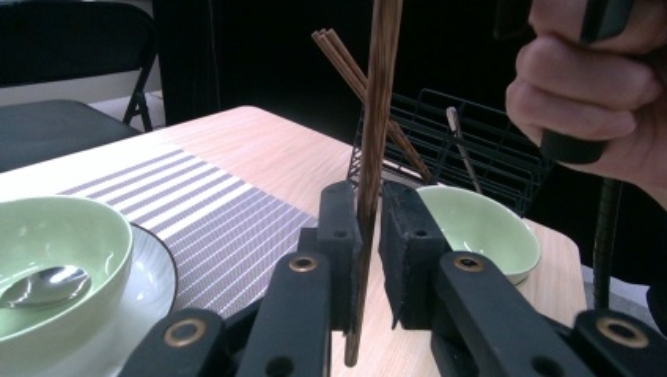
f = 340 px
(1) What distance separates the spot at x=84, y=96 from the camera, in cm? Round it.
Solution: Somewhere near 146 cm.
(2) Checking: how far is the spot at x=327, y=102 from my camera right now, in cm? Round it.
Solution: The spot at x=327, y=102 sits about 127 cm away.
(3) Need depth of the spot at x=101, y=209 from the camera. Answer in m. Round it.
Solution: 0.25 m or so.
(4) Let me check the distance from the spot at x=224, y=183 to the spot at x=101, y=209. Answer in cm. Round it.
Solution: Approximately 19 cm.
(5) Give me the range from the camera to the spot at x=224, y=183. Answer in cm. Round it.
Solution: Maybe 43 cm.
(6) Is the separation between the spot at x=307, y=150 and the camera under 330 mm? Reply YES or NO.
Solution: NO
